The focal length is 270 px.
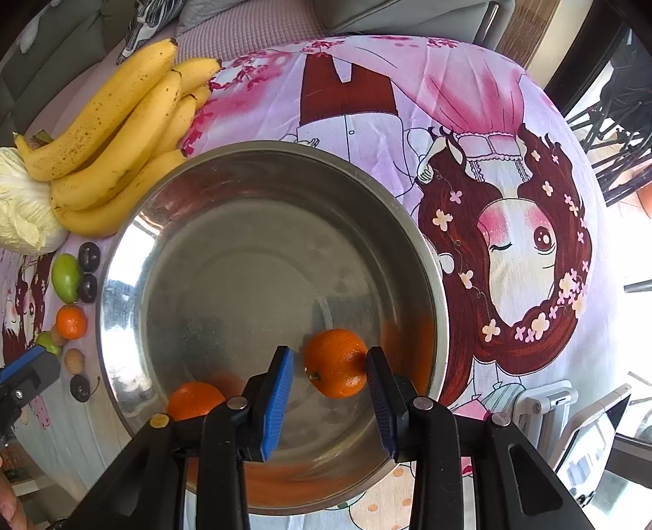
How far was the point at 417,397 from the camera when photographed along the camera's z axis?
76 millimetres

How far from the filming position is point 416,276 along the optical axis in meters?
0.132

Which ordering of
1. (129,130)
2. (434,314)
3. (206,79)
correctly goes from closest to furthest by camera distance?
(434,314) → (129,130) → (206,79)

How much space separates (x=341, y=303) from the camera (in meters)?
0.159

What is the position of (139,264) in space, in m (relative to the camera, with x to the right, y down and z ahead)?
(-0.142, -0.003, 0.166)

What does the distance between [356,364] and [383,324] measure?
0.155 feet

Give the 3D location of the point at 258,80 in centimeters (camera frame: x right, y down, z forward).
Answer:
(-6.7, -19.0, 21.5)

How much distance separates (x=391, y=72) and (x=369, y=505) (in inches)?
14.15

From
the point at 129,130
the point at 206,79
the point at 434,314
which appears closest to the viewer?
the point at 434,314

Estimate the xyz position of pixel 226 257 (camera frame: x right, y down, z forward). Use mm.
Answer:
(-69, -6, 174)

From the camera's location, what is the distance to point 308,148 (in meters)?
0.146

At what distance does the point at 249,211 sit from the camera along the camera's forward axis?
0.176m

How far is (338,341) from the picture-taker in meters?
0.112

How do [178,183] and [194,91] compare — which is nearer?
[178,183]

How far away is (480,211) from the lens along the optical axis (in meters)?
0.157

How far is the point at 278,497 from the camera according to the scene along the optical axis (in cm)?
11.2

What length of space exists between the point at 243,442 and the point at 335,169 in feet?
0.445

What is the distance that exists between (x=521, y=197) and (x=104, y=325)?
0.327m

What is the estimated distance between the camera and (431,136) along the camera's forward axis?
6.99 inches

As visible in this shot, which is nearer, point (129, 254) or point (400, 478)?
point (400, 478)

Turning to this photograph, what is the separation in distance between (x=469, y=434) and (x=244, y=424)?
71 millimetres

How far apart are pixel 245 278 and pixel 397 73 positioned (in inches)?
9.08

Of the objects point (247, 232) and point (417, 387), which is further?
point (247, 232)
